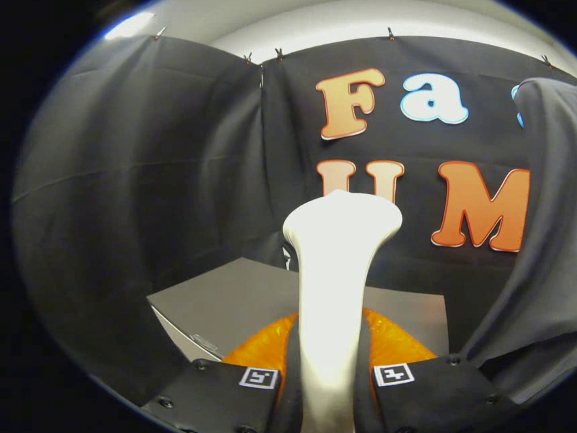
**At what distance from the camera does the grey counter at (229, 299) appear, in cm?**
39.9

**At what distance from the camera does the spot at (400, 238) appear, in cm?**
68.3

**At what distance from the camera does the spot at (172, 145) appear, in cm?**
67.1

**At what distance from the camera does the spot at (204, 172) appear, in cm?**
80.0

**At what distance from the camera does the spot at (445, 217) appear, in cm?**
57.5

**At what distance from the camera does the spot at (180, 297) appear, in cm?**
39.7

